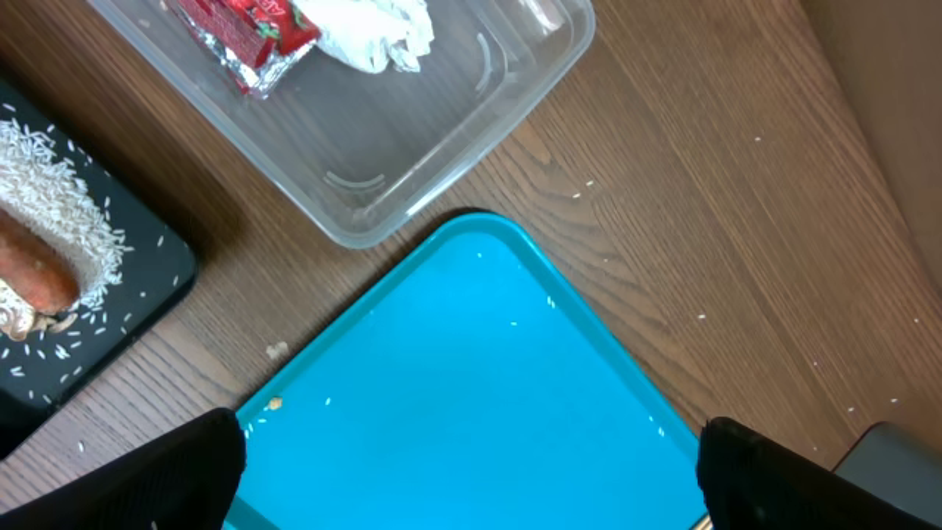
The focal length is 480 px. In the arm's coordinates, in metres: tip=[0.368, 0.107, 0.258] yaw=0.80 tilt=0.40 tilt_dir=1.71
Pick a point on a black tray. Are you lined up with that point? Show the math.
Black tray: pixel (158, 267)
Going straight down, the gripper lands at: (380, 264)
Offset right in the image ~ -0.139 m
Offset up in the image ~ 0.004 m
Image right, in the arm's axes = (cos(yaw), sin(yaw)) = (cos(0.80), sin(0.80)) = (0.697, 0.717)
Image up, in the arm's axes = (-sin(yaw), cos(yaw)) = (-0.717, 0.697)
Move = offset right * image right + offset up * image up = -0.139 * (0.697, 0.717) + 0.004 * (-0.717, 0.697) = (-0.100, -0.097) m
Target = tip + move = (0.368, 0.107) + (-0.100, -0.097) = (0.268, 0.010) m
Distance to move = sqrt((-0.100)**2 + (-0.097)**2) = 0.139 m
Lined up (within 0.02 m)? 0.139 >= 0.02, so no
